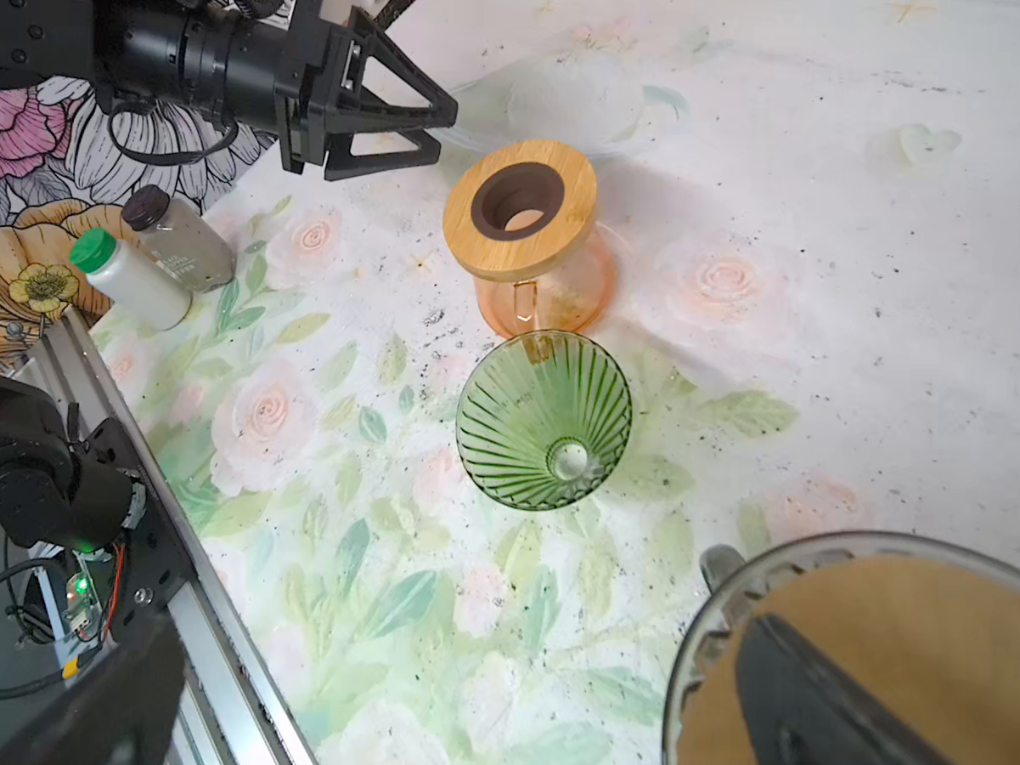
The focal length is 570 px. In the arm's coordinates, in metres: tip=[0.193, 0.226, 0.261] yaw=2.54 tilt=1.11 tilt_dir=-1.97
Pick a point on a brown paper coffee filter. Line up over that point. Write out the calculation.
Brown paper coffee filter: at (983, 638)
Where the gripper would land: (640, 706)
Offset right in the image: about 0.099 m
Offset up in the image: about 0.005 m
Image right, in the arm's axes = (cos(yaw), sin(yaw)) = (cos(2.54), sin(2.54)) = (-0.824, 0.566)
Image up, in the arm's axes = (-sin(yaw), cos(yaw)) = (-0.566, -0.824)
Move = offset right * image right + offset up * image up = 0.099 * (-0.824, 0.566) + 0.005 * (-0.566, -0.824) = (-0.084, 0.052) m
Goal = tip + move = (0.193, 0.226) + (-0.084, 0.052) = (0.109, 0.278) m
Distance to move = sqrt((-0.084)^2 + 0.052^2) = 0.099 m
Lined up before the move (within 0.02 m)? 0.099 >= 0.02, so no
